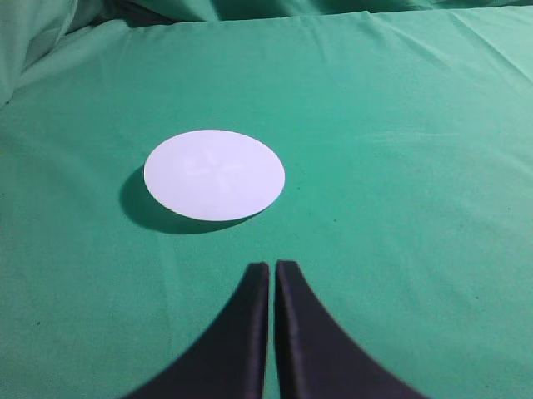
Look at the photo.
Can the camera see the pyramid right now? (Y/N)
N
